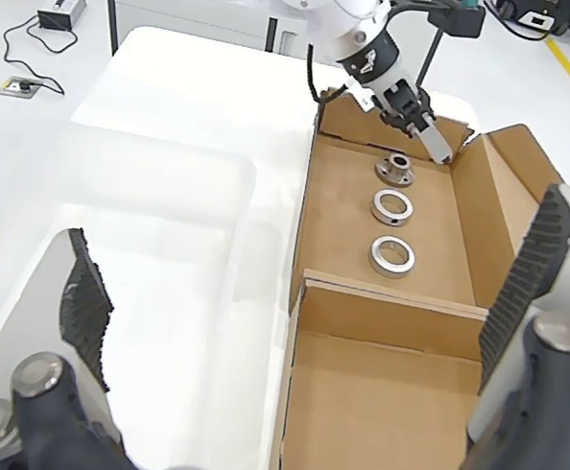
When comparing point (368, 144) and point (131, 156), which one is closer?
point (131, 156)

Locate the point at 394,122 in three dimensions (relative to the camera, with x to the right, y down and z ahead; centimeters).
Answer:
(11.3, -12.1, 48.3)

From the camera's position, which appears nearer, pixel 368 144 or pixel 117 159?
pixel 117 159

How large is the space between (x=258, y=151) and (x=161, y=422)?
0.34m

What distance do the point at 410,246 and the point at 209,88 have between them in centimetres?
36.7

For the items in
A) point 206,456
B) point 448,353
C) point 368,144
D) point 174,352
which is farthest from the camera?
point 368,144

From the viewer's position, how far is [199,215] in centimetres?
51.0

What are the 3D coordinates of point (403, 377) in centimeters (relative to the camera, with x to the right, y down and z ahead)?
(10.5, 13.1, 42.4)

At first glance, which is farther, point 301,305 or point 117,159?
point 117,159

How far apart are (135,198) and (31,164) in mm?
104

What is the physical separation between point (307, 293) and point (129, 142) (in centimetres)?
22.7

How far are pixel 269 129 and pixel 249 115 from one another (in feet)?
0.13

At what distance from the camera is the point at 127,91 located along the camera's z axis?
63.3cm

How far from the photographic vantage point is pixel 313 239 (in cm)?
51.5

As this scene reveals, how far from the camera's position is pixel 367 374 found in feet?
1.38

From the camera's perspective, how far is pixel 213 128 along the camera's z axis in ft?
2.01

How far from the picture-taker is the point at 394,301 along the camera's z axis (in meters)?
0.40

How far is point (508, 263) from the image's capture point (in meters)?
0.47

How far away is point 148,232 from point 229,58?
0.38 metres

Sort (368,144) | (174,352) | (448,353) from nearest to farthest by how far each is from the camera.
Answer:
(174,352)
(448,353)
(368,144)

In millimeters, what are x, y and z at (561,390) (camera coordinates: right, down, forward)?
(41, 24, 67)

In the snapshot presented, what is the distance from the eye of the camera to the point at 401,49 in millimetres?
1004

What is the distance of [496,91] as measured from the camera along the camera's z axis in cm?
248.0
